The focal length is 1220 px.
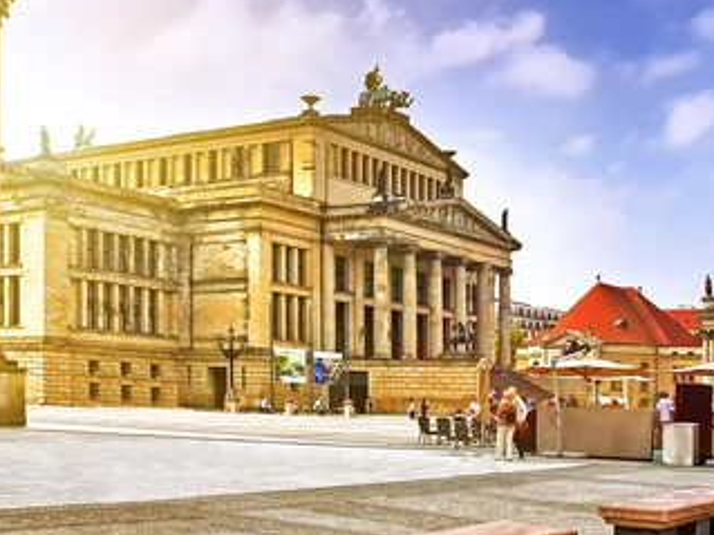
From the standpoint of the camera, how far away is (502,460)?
25596mm

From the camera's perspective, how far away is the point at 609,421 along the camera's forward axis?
91.1 feet

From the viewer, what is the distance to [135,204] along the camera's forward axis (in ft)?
244

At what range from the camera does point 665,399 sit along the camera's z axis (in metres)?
28.9

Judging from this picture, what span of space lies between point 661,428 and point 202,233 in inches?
2082

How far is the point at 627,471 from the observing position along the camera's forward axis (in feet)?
75.2

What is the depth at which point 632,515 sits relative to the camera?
10.3m

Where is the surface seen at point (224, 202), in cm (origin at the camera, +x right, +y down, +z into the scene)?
(-818, -402, 7641)

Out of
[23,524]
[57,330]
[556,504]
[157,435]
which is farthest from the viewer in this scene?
[57,330]

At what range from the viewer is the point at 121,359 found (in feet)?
231

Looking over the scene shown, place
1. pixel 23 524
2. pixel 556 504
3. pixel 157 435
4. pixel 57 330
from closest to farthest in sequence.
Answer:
pixel 23 524
pixel 556 504
pixel 157 435
pixel 57 330

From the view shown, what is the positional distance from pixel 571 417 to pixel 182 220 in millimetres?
53416

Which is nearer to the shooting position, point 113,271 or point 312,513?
point 312,513

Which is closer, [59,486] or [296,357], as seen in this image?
[59,486]

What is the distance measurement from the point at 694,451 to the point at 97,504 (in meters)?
16.0

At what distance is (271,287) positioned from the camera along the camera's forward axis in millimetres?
76823

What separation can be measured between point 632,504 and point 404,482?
25.9 feet

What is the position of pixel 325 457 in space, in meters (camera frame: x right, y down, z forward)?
(-0.62, 3.82, 24.49)

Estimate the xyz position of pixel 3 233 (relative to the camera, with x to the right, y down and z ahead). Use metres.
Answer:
(-19.35, -1.83, 67.95)

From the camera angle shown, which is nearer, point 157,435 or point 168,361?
point 157,435

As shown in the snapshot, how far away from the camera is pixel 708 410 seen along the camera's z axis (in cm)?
2659

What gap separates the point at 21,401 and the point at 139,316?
148 ft

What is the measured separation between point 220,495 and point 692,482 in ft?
29.0
